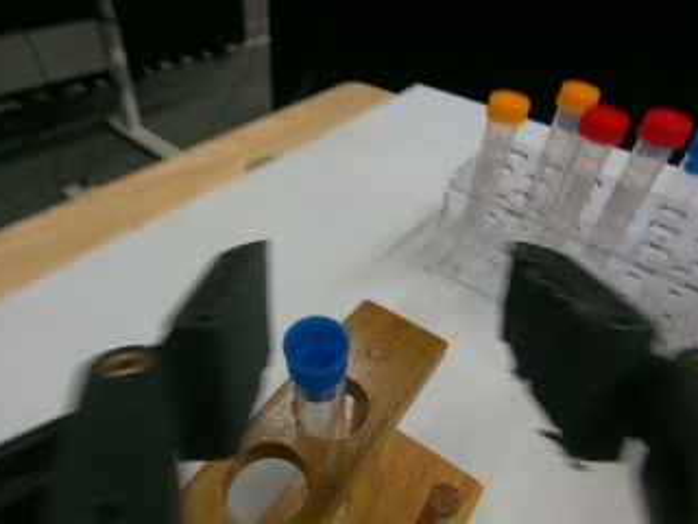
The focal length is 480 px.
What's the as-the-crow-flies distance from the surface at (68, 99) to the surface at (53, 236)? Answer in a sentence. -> I get 1.91 m.
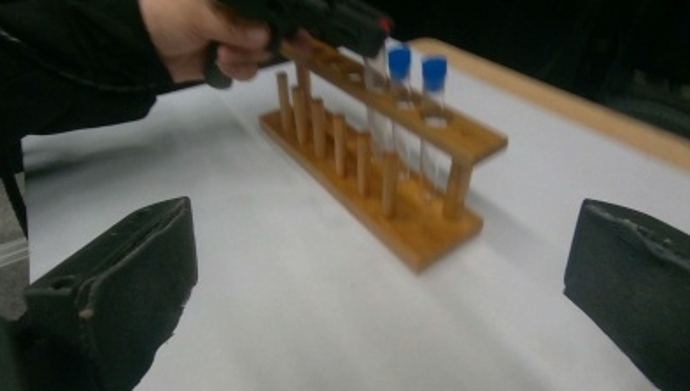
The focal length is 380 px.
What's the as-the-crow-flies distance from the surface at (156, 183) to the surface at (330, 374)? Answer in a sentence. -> I get 0.24 m.
